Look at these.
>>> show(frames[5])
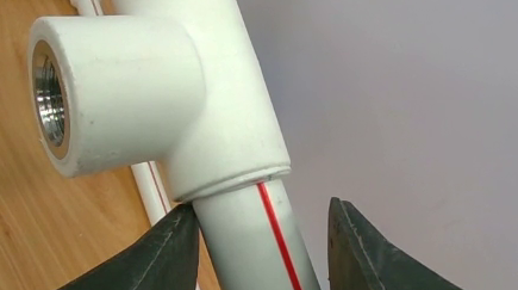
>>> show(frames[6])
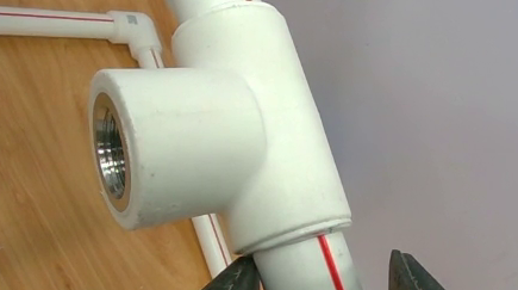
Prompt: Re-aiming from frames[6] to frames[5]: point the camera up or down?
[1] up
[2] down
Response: [2]

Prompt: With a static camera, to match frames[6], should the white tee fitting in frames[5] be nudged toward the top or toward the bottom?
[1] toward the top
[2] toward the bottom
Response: [2]

